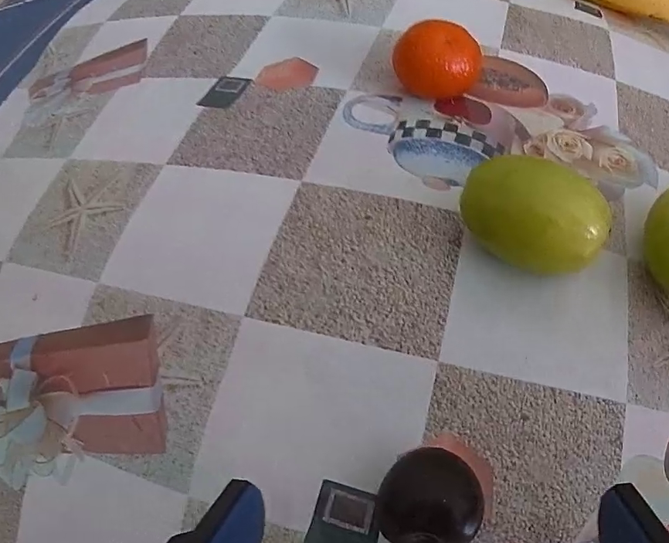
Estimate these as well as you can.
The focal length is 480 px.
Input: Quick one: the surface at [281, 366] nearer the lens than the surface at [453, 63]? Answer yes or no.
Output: yes
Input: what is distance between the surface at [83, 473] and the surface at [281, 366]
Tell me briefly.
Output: Close to 79 millimeters.
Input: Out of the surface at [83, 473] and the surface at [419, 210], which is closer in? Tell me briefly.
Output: Looks like the surface at [83, 473].
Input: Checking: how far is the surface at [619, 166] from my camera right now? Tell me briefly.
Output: 183 millimeters.
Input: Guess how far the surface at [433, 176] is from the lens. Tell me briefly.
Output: Its depth is about 183 millimeters.
